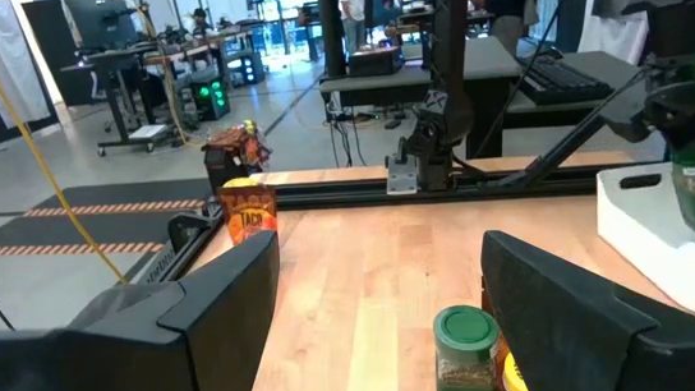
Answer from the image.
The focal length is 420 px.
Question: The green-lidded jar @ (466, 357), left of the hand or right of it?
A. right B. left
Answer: A

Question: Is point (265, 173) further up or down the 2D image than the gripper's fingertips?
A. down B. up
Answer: B

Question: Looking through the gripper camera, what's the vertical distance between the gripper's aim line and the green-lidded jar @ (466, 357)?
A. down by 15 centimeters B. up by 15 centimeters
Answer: A

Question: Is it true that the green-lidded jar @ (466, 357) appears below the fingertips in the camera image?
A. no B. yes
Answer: B

